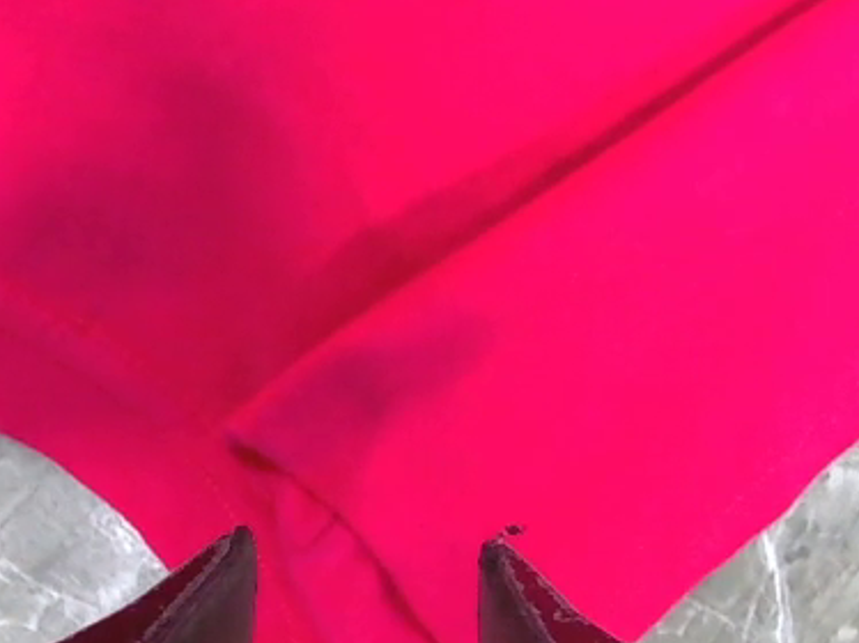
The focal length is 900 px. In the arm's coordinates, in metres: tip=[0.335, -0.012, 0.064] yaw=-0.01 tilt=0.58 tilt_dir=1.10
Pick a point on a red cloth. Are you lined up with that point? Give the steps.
Red cloth: at (375, 230)
Where the gripper would land: (318, 471)
Offset right in the image: about 0.015 m
Offset up in the image: about 0.047 m
Image right, in the arm's axes = (cos(yaw), sin(yaw)) = (cos(-0.01), sin(-0.01)) = (1.000, -0.010)
Image up, in the arm's axes = (-sin(yaw), cos(yaw)) = (0.010, 1.000)
Move = offset right * image right + offset up * image up = 0.015 * (1.000, -0.010) + 0.047 * (0.010, 1.000) = (0.015, 0.047) m
Goal = tip + move = (0.335, -0.012) + (0.015, 0.047) = (0.350, 0.035) m
Distance to move = sqrt(0.015^2 + 0.047^2) = 0.049 m
Lined up (within 0.02 m)? 0.049 >= 0.02, so no
